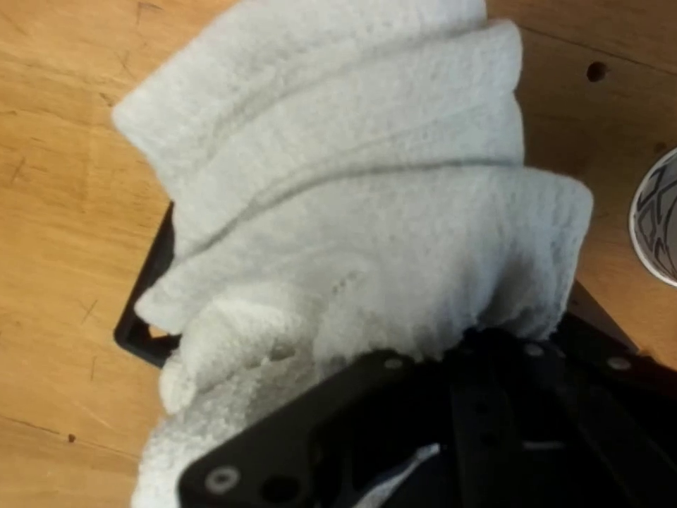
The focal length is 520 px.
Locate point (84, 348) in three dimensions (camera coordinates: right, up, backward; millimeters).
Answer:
(-151, -57, -322)

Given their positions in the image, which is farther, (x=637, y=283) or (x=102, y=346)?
(x=102, y=346)

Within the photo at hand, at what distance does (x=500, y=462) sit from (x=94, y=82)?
273mm

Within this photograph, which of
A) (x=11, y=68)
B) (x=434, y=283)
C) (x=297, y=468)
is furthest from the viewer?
(x=11, y=68)

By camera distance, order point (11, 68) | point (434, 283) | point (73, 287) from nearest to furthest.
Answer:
point (434, 283), point (11, 68), point (73, 287)

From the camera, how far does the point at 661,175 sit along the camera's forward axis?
0.24 meters

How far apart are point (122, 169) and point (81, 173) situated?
23 mm

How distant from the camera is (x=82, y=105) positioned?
0.28 meters

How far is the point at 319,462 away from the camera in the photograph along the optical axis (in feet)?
0.31

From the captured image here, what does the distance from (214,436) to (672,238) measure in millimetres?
206

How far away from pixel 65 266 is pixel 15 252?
0.03 meters

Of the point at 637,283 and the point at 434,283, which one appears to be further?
the point at 637,283

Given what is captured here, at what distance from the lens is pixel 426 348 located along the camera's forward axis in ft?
0.41

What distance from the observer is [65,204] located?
0.974 feet

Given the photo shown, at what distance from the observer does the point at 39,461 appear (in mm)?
353

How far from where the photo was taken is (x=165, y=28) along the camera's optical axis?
0.26m

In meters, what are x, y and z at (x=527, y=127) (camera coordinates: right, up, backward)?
(0.092, 0.062, -0.247)

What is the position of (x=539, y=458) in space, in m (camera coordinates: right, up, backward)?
(0.035, -0.036, -0.088)

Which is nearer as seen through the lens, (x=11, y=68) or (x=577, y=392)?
(x=577, y=392)

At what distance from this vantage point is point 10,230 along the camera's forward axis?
306 millimetres

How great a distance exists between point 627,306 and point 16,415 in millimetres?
374

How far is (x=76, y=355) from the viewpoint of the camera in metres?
0.33

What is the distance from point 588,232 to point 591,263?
0.02 m
